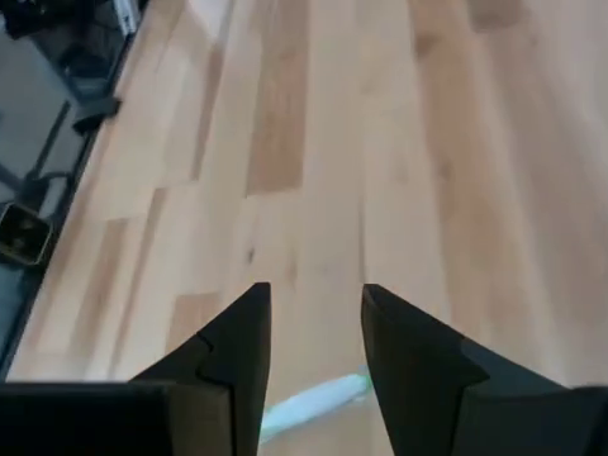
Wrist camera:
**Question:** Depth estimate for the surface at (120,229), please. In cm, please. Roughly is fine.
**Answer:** That's 33 cm.

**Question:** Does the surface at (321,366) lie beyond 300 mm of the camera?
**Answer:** No.

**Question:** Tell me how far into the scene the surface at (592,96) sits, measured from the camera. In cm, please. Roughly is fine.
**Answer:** Roughly 26 cm from the viewpoint.

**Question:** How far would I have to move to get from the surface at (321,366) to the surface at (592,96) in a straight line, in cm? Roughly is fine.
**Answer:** Just about 23 cm.

